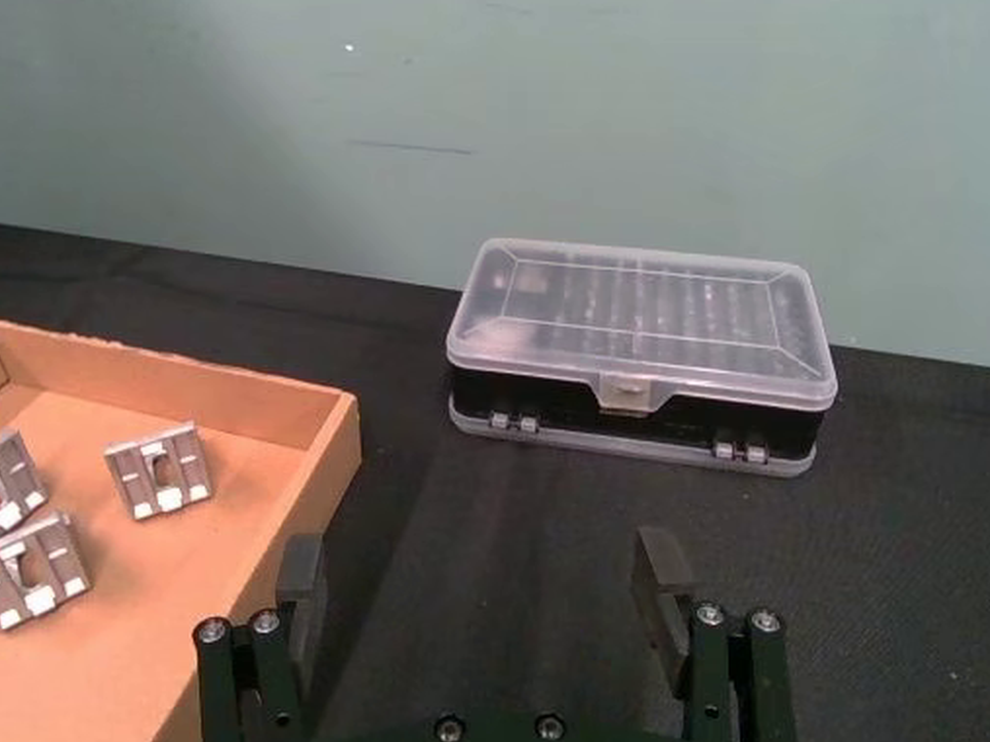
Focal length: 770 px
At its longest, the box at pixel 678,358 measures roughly 16 centimetres.
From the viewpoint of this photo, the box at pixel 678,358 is 31 centimetres away.
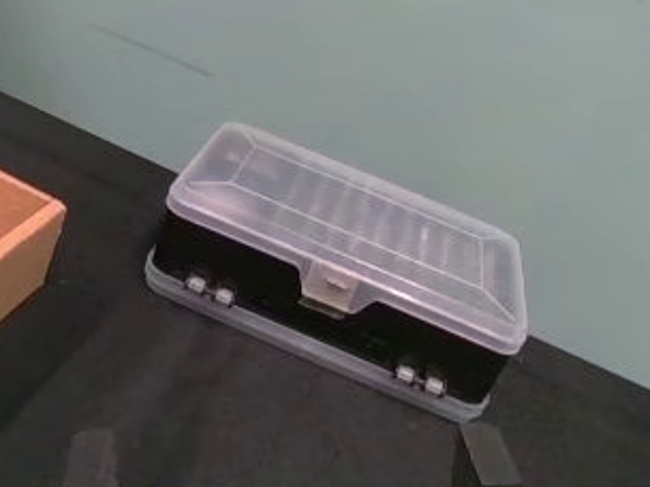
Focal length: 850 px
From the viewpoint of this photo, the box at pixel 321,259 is 34 centimetres away.
